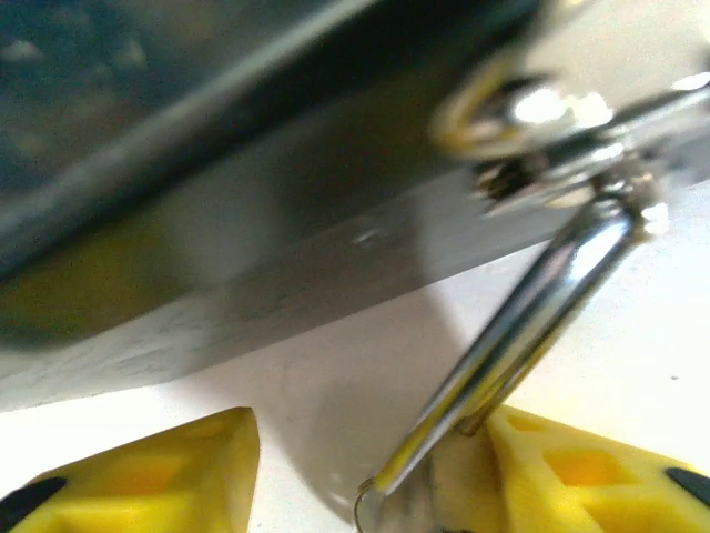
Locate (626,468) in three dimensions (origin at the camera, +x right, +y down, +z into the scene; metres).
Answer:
(0.041, 0.031, 0.066)

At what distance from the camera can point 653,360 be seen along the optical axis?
0.272 feet

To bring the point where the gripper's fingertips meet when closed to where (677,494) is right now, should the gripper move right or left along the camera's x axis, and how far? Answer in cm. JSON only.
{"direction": "right", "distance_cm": 4.2}

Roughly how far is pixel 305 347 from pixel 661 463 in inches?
2.95

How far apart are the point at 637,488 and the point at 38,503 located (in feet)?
0.272

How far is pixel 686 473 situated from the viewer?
0.064 meters

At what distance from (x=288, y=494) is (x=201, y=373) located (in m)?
0.040

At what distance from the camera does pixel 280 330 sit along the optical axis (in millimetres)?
96

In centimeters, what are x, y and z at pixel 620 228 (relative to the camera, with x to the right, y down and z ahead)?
(2.2, -0.3, 3.7)

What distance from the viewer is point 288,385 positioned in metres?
0.111

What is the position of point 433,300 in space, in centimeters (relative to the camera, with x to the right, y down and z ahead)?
(1.8, 0.8, 9.9)

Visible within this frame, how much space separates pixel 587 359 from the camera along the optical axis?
0.087 meters

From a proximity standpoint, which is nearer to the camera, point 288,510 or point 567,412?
point 567,412

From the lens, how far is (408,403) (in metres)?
0.100

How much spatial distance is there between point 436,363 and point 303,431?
38 millimetres

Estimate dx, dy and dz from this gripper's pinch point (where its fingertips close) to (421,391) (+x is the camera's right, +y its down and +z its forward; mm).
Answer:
(13, -6, 5)

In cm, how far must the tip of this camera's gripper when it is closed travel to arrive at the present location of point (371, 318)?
2.5

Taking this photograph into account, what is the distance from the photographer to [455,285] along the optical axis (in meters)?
0.098

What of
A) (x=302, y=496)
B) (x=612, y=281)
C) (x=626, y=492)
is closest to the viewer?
(x=626, y=492)

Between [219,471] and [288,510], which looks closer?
[219,471]

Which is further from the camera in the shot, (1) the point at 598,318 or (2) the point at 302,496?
(2) the point at 302,496

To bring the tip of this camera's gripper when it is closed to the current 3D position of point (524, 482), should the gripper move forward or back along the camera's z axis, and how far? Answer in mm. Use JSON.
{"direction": "back", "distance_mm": 26}

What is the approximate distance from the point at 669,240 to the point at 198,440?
0.314ft

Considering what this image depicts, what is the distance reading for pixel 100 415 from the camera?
0.442 ft

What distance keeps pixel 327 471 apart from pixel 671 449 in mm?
72

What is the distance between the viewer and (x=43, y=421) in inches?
5.65

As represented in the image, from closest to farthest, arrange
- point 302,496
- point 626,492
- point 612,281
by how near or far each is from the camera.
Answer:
point 626,492, point 612,281, point 302,496
